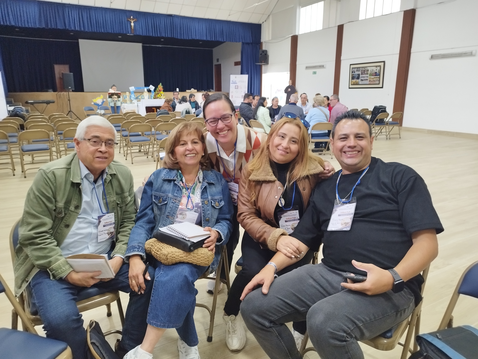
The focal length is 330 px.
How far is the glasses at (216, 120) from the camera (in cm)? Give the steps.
Edges: (205, 121), (232, 115)
True size ~ 13.9 cm
Apparent size = sqrt((232 - 205)**2 + (121 - 115)**2) = 28 px
Depth = focal length * true size / apparent size = 330 * 13.9 / 28 = 163.8 cm
